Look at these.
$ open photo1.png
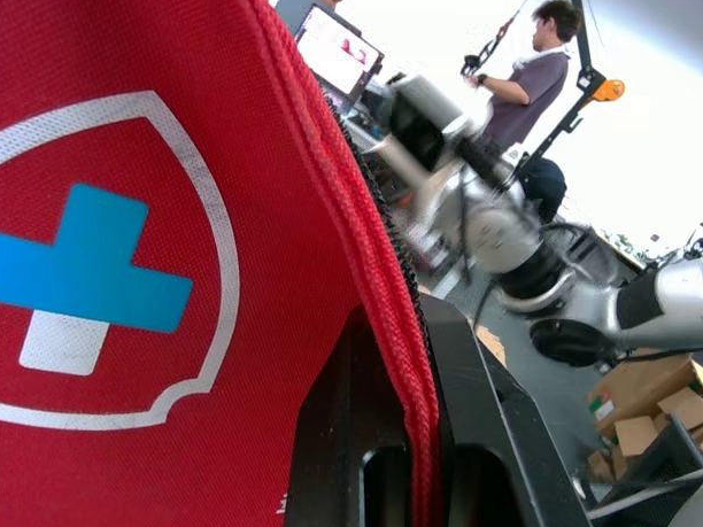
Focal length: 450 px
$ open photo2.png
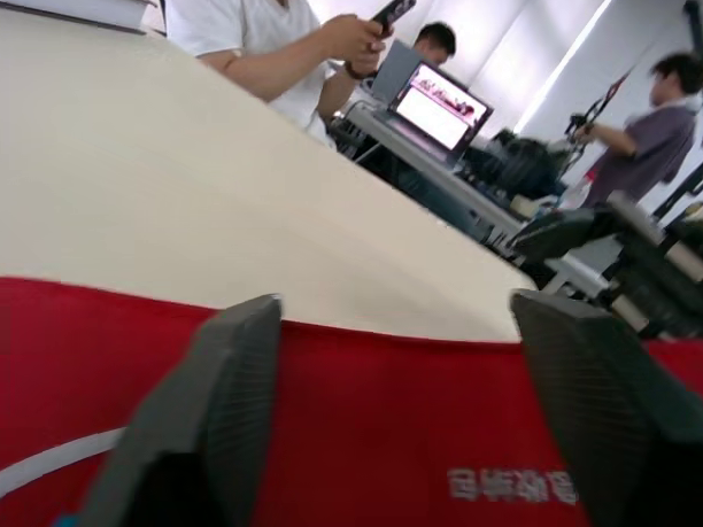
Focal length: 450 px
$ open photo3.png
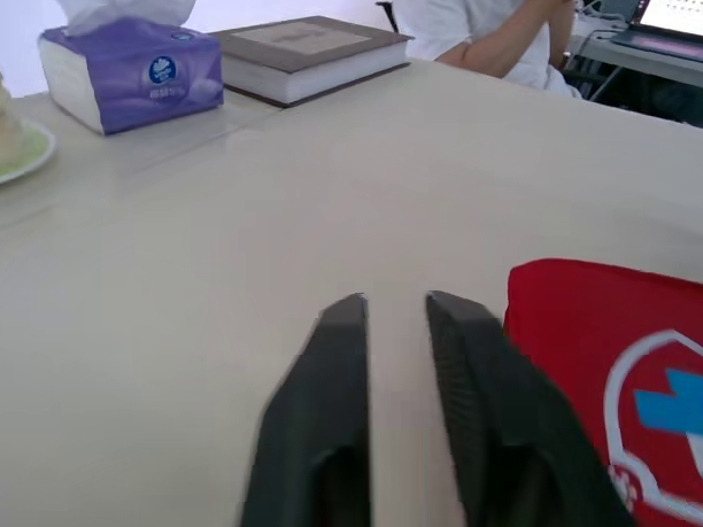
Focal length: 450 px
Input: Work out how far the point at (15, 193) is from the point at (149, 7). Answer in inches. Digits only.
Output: 7.7
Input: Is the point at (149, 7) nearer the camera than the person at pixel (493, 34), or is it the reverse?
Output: point at (149, 7)
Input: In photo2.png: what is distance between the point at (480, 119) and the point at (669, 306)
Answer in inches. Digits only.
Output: 55.1
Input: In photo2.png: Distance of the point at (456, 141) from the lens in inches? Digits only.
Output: 59.9
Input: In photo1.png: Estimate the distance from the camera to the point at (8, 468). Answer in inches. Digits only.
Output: 5.2
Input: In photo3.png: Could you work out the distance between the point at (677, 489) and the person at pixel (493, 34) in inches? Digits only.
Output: 35.7
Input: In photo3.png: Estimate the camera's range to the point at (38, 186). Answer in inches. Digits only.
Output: 11.3
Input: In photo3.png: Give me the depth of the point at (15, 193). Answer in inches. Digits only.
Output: 11.0
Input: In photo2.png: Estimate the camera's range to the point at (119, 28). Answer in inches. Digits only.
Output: 18.3
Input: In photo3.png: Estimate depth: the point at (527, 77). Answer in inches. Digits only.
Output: 37.3
